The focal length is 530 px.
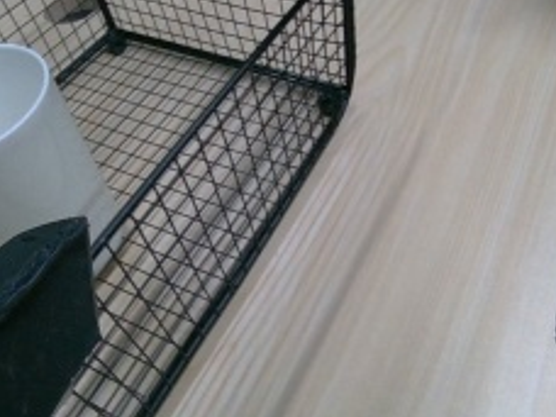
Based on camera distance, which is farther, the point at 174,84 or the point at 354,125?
the point at 174,84

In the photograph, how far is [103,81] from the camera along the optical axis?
381mm

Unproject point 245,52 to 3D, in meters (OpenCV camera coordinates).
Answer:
(-0.024, -0.113, 0.384)

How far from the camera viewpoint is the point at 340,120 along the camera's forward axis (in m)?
0.323

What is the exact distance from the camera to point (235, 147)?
1.069 ft

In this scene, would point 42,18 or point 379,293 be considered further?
point 42,18

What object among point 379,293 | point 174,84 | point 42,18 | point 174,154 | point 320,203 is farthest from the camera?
point 42,18

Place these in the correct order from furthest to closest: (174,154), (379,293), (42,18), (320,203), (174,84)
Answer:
(42,18)
(174,84)
(320,203)
(379,293)
(174,154)

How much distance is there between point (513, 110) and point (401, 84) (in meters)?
0.072

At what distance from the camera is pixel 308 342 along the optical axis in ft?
0.809

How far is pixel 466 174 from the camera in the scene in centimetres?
29.6

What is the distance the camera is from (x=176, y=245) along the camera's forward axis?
28.6cm

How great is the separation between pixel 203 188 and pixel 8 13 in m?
0.283

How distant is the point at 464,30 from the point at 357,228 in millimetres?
189

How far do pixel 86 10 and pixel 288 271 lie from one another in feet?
1.032

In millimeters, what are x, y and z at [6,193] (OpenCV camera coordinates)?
(-104, -6, 202)

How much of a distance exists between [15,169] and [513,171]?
0.249 metres

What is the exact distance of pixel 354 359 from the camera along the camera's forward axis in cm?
23.9

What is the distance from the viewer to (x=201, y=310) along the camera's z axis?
0.858ft

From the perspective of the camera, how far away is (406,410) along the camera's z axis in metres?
0.223

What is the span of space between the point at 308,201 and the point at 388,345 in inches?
3.66

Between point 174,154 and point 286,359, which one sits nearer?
point 174,154

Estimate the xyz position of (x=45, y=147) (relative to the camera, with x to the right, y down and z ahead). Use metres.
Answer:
(-0.090, -0.024, 0.205)
